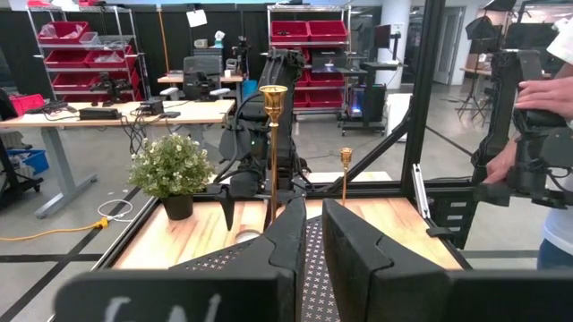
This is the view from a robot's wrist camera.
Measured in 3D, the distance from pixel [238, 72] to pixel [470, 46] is 384 centimetres.
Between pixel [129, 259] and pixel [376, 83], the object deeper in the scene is pixel [376, 83].
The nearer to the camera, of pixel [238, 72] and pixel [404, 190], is pixel [404, 190].
